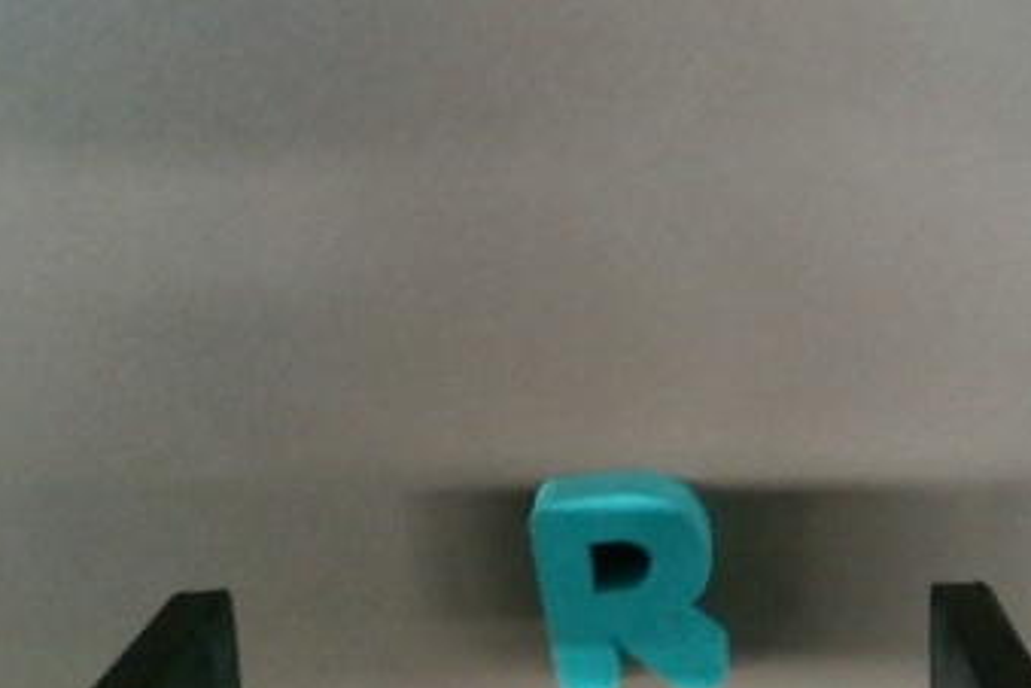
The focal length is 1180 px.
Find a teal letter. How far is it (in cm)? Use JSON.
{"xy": [618, 540], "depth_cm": 17.2}
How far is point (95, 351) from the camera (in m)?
0.174
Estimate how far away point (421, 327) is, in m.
0.170
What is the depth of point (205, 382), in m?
0.174
